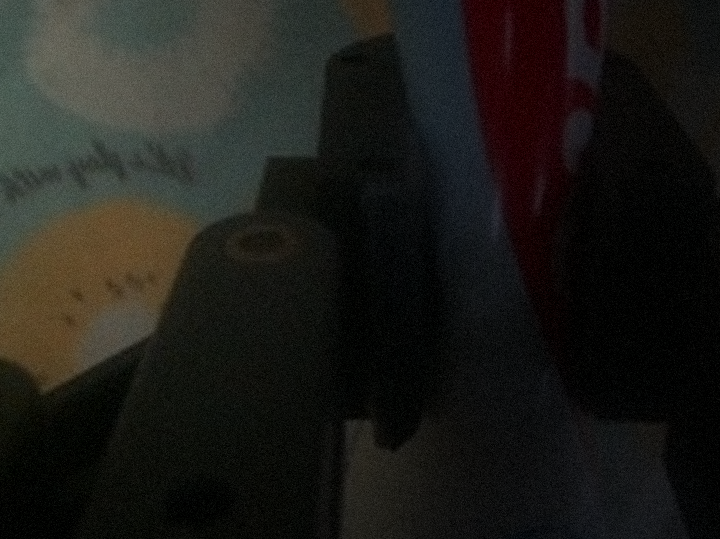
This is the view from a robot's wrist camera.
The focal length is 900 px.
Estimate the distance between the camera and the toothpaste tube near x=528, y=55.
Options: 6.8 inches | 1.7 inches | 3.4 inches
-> 3.4 inches
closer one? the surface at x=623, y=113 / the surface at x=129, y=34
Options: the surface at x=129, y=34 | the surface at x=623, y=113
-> the surface at x=623, y=113
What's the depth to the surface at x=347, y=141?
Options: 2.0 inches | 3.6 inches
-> 3.6 inches
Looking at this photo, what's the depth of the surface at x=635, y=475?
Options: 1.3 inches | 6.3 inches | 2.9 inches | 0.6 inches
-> 6.3 inches
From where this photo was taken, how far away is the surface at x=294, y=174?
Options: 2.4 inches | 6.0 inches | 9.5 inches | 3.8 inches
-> 3.8 inches
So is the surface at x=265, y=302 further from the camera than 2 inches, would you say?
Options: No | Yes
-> Yes
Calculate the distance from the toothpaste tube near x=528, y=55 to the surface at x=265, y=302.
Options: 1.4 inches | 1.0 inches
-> 1.4 inches
